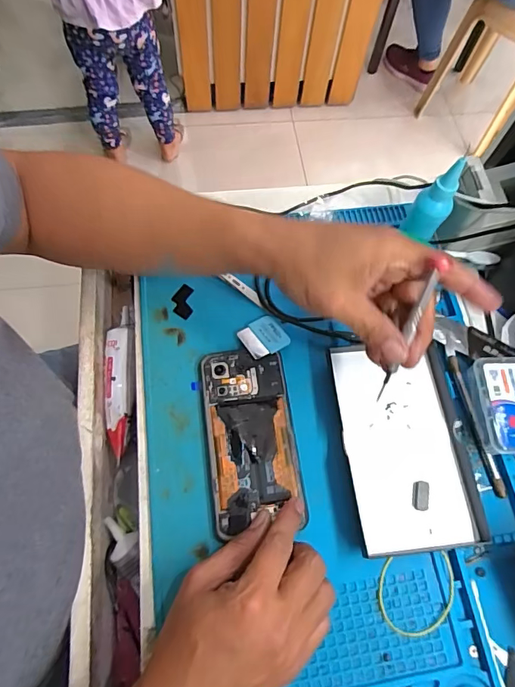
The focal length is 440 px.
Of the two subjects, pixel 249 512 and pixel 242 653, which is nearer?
pixel 242 653

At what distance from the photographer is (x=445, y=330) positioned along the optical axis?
430 mm

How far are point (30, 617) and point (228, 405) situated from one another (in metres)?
0.21

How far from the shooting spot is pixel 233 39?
58.69 inches

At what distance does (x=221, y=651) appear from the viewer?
11.00 inches

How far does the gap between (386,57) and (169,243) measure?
1740 millimetres

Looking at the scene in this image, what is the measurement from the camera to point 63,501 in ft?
1.17

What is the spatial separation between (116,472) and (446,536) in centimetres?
31.8

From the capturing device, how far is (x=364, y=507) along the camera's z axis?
0.37m

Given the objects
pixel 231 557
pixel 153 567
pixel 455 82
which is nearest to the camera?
pixel 231 557

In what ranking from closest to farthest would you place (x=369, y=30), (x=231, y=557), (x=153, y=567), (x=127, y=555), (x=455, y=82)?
(x=231, y=557)
(x=153, y=567)
(x=127, y=555)
(x=369, y=30)
(x=455, y=82)

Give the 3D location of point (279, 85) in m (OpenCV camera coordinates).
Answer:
(0.079, -0.924, 1.542)

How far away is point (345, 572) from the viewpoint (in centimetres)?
36.1

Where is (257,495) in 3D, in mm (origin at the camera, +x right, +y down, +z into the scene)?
(0, 127, 374)

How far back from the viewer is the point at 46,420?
362 millimetres

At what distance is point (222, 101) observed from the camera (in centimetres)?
161.2

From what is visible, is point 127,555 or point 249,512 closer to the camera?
point 249,512

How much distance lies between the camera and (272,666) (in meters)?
0.28

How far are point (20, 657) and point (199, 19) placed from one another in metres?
1.73

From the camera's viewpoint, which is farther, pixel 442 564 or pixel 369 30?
pixel 369 30

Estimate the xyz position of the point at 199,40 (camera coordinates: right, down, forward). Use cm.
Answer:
(-20.3, -105.6, 149.3)

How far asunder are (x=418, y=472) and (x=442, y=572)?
0.08m

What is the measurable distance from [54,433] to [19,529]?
0.253 ft
